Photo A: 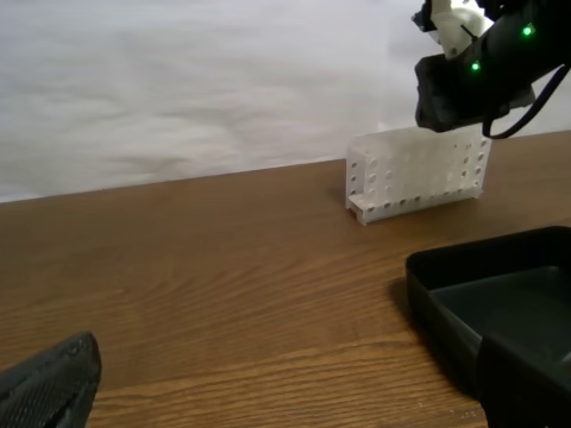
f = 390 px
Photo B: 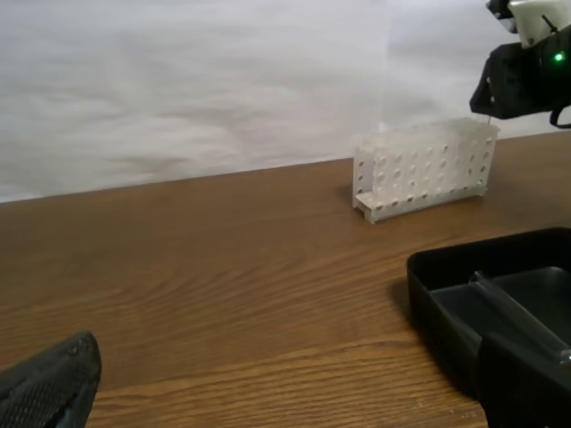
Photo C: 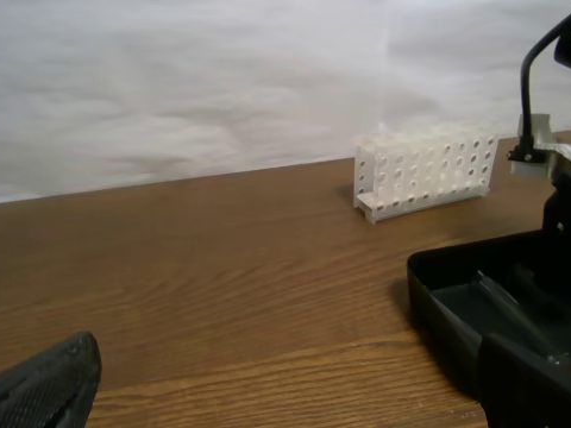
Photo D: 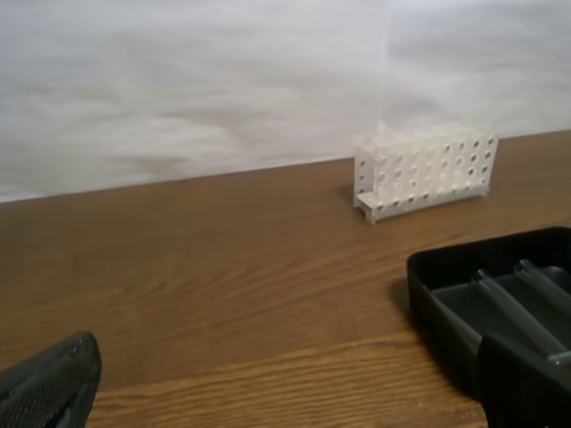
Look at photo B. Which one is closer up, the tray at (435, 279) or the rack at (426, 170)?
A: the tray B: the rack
A: the tray
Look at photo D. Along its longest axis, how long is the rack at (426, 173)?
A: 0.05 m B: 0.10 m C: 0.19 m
C: 0.19 m
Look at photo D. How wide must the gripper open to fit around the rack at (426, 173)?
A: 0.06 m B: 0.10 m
B: 0.10 m
